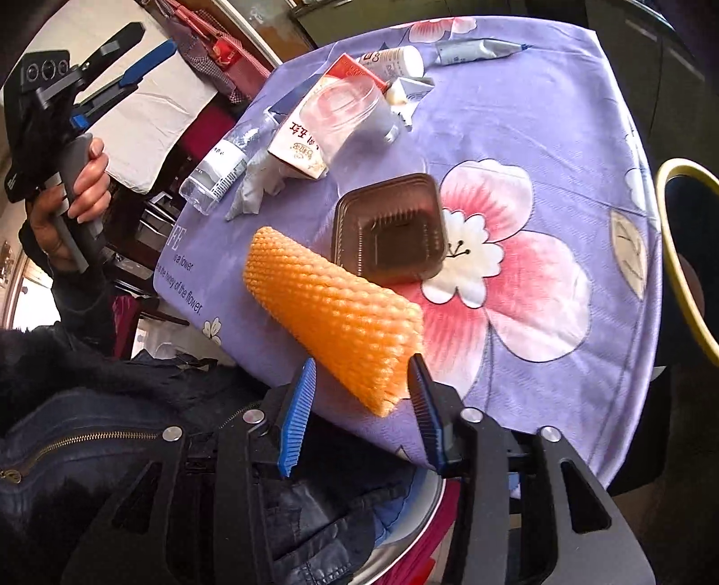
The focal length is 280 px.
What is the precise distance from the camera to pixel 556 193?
0.14 meters

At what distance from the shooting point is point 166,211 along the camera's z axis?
1.97 m

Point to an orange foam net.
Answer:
[332,306]

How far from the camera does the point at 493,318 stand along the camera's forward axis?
0.453 feet

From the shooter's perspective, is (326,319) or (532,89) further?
(532,89)

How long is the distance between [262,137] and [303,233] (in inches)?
8.16

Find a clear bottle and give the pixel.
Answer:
[215,171]

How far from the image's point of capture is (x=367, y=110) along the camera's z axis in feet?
0.65

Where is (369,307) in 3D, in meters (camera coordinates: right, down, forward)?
(0.005, 0.004, 0.123)

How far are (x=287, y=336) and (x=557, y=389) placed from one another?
0.585ft

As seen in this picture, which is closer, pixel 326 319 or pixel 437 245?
pixel 326 319

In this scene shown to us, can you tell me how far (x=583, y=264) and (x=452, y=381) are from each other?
104mm

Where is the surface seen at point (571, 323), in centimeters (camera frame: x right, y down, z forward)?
(11.5, 1.4, 11.5)

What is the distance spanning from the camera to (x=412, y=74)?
0.738 feet

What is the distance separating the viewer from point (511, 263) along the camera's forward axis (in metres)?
0.14

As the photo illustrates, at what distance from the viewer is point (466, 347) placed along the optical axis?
0.458ft

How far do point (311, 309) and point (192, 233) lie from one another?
0.31m

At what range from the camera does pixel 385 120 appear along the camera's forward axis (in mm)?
200
